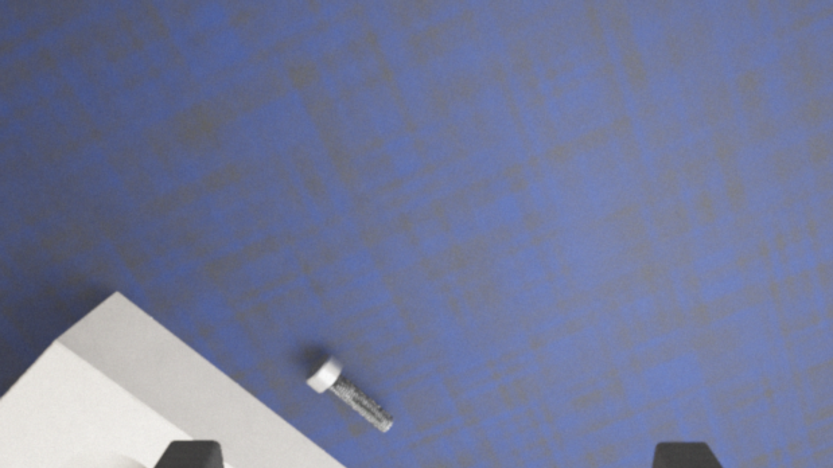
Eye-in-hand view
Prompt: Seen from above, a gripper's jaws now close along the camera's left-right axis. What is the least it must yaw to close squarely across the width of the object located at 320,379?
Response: approx. 40 degrees

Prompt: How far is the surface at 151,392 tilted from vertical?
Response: approx. 0 degrees

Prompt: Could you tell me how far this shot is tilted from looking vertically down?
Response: approx. 17 degrees

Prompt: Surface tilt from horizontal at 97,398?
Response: approx. 0 degrees

